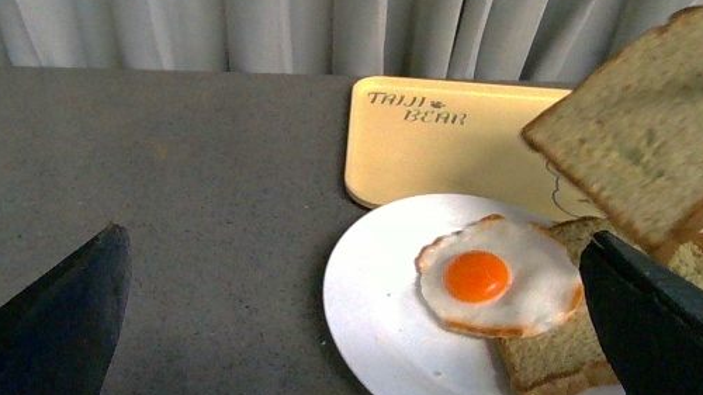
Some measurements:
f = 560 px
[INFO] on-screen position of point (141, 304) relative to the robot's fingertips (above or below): Below.
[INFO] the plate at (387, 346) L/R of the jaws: Right.
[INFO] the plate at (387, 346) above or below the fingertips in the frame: Below.
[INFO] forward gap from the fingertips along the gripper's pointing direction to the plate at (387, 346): 157 mm.
